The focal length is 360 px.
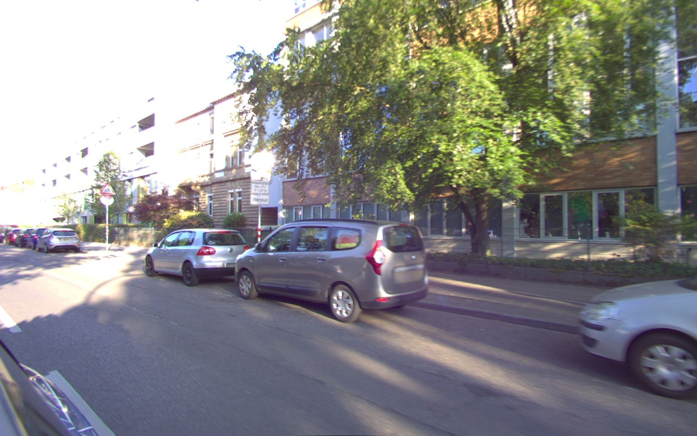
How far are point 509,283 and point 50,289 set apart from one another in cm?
1121

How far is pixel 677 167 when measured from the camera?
1082 cm

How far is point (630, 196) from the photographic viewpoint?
14.4 m

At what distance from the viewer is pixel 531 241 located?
1342 cm

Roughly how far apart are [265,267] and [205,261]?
2798mm

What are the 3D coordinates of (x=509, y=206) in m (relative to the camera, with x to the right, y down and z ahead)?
(6.39, -0.36, 13.89)

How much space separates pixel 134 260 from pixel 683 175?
842 inches

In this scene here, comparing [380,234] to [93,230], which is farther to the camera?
[93,230]

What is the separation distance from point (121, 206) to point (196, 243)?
34.5 meters

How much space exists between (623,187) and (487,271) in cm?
579

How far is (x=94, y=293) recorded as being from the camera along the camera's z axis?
8.09 m

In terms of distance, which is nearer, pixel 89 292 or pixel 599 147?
pixel 89 292

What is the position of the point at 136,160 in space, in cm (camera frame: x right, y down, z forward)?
(-2284, -611, 4010)

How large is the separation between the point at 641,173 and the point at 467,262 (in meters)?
6.27

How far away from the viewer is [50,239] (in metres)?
21.2

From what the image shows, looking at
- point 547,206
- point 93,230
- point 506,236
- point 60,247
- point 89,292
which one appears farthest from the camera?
point 93,230

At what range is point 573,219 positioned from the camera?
501 inches

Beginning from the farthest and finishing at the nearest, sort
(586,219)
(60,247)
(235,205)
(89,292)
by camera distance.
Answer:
(235,205) > (60,247) > (586,219) > (89,292)

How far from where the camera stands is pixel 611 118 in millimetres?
8014

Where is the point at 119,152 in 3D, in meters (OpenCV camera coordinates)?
(-26.62, -7.45, 43.15)

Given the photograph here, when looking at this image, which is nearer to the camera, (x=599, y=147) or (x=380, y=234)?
(x=380, y=234)

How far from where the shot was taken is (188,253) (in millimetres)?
9354

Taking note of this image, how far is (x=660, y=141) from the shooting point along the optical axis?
11.1 metres
